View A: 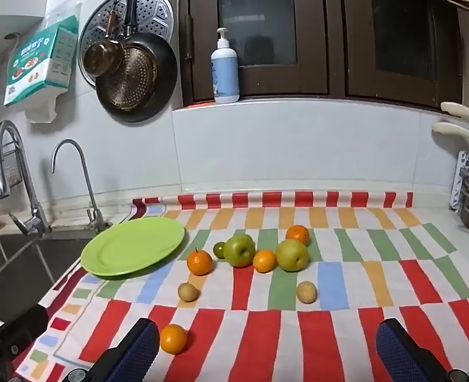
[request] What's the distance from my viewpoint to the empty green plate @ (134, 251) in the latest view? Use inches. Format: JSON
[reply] {"value_in": 18.9}
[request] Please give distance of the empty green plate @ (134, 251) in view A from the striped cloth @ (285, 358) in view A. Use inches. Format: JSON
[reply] {"value_in": 14.1}
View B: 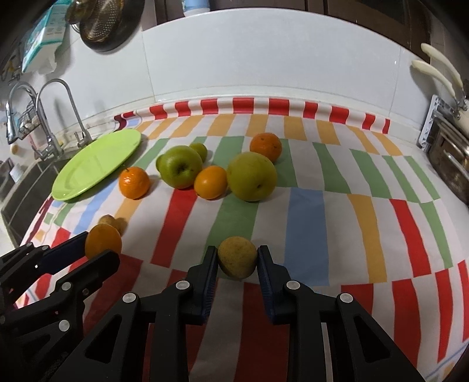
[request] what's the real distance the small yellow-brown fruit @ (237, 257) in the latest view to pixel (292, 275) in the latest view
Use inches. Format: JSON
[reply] {"value_in": 2.2}
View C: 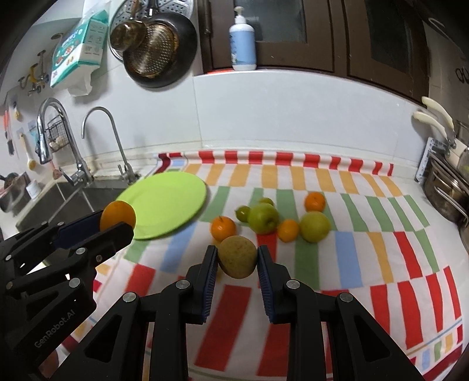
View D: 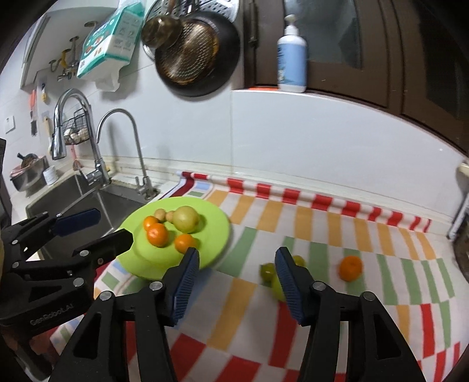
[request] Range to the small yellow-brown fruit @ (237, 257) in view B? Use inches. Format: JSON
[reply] {"value_in": 4.2}
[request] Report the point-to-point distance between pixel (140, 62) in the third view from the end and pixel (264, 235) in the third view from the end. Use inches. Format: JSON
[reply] {"value_in": 18.5}
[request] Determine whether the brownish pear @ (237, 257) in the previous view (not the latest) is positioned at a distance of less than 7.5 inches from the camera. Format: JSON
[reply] {"value": true}
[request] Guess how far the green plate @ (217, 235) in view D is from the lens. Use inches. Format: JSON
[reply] {"value_in": 12.2}
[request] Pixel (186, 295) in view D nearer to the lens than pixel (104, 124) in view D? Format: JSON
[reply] {"value": true}
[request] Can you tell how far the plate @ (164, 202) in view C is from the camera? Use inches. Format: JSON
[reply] {"value_in": 14.4}
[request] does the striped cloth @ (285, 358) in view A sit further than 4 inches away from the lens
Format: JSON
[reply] {"value": true}
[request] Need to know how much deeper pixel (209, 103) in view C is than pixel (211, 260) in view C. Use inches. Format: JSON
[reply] {"value_in": 12.3}
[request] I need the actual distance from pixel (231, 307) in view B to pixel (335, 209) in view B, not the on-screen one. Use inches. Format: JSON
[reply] {"value_in": 5.5}
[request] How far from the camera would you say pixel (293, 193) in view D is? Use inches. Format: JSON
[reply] {"value_in": 15.4}
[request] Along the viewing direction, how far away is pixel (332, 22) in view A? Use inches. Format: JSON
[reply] {"value_in": 20.8}
